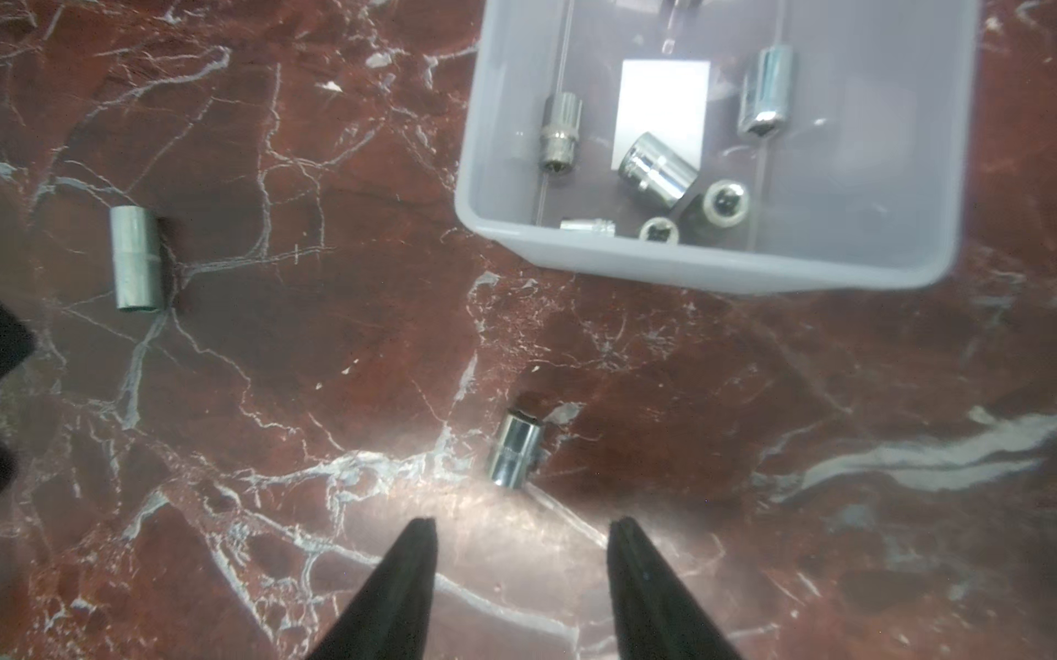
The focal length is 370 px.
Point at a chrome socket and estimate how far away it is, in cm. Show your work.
Location: (515, 450)
Edges: (496, 444), (537, 455)
Apparent size = sqrt((537 - 496)^2 + (455 - 444)^2) = 42 px
True size: about 1.7 cm
Depth = focal length * true size / apparent size = 370 * 1.7 / 42 = 15.0 cm
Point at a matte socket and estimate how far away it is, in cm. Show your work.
Location: (135, 266)
Edges: (133, 205), (140, 310)
Apparent size = sqrt((140 - 133)^2 + (310 - 205)^2) = 105 px
True size: about 4.9 cm
Depth = focal length * true size / apparent size = 370 * 4.9 / 105 = 17.3 cm
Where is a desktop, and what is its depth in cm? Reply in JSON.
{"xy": [286, 400], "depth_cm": 17.8}
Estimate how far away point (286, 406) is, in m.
0.178
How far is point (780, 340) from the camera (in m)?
0.147
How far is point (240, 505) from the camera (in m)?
0.179
